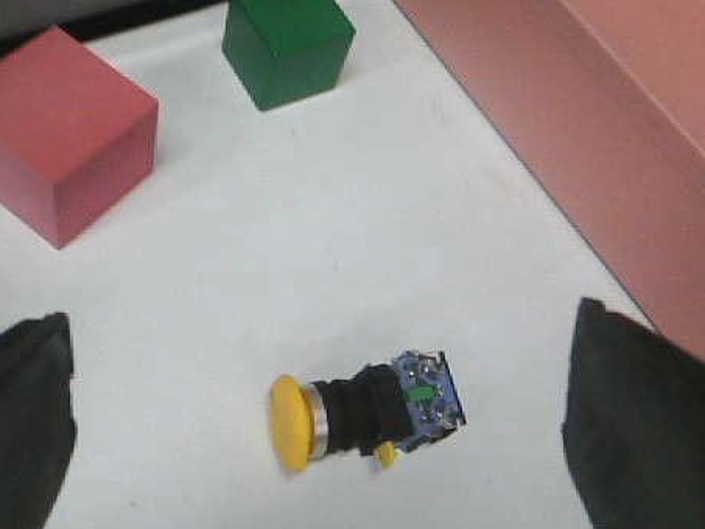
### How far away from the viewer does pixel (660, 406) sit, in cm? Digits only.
9.0

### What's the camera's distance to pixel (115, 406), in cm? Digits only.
32.1

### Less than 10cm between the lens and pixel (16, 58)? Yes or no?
No.

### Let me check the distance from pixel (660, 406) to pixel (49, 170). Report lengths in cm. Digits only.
26.0

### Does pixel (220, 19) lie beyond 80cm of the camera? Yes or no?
No.

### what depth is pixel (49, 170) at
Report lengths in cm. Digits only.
29.3

